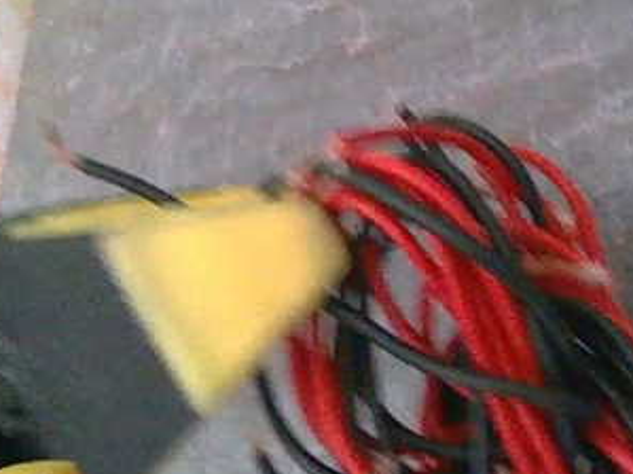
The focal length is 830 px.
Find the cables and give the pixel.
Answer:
(523, 371)

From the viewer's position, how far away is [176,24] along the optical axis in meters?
0.42

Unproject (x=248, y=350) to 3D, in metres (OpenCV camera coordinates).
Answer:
(-0.011, 0.019, 0.144)

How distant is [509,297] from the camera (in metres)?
0.14

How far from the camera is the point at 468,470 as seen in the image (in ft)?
0.50

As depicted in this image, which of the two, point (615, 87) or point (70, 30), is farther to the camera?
point (70, 30)

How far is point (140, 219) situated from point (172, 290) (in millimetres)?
19

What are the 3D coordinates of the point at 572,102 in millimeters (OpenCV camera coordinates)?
(69, -37, 218)

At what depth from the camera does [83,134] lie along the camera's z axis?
50.0cm

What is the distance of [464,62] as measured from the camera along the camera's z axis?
9.96 inches

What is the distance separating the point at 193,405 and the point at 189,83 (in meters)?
0.28

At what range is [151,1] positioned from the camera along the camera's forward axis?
0.45m

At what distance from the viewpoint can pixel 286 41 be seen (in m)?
0.33

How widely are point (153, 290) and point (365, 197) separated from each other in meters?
0.04

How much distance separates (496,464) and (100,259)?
78 mm

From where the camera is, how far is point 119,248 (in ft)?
0.46

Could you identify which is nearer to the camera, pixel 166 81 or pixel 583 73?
pixel 583 73

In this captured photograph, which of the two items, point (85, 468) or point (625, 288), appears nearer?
point (85, 468)
